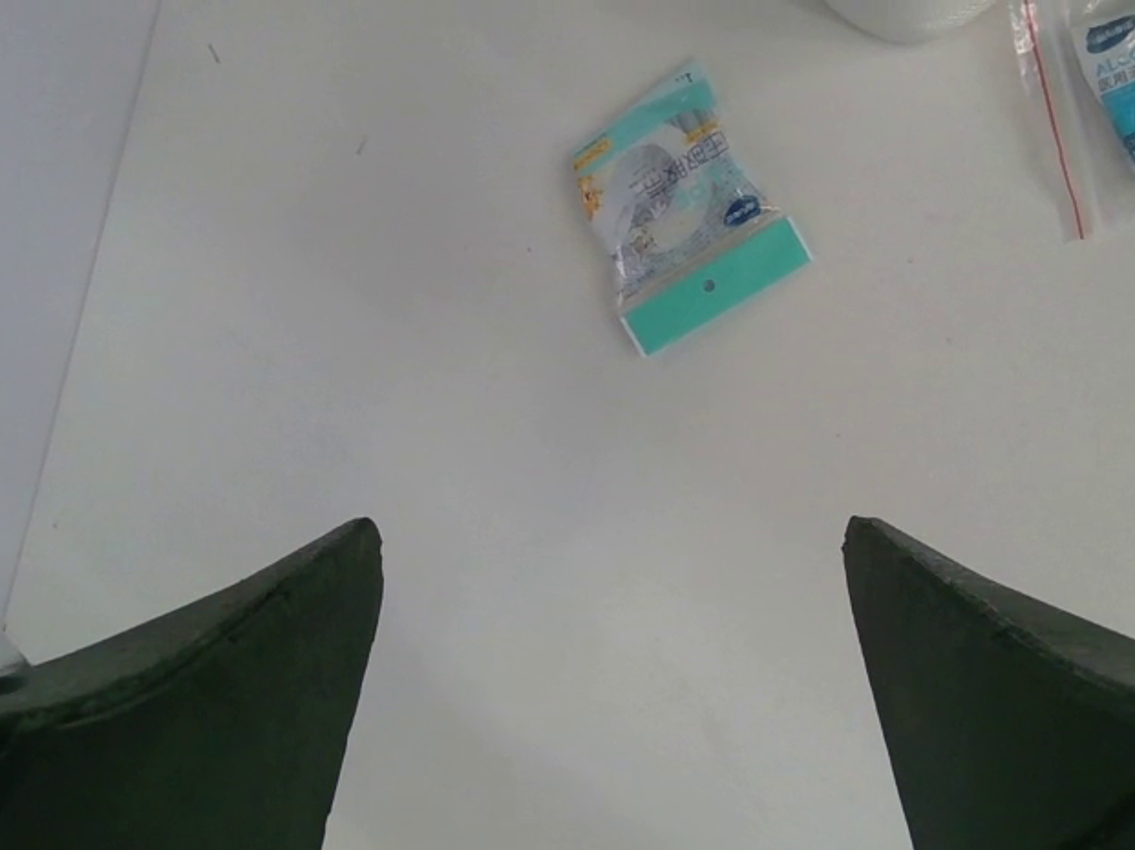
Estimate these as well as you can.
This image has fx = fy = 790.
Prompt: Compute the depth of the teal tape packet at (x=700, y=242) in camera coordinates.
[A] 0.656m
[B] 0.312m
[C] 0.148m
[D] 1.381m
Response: [B]

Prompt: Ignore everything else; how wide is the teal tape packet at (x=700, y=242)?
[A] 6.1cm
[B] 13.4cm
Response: [A]

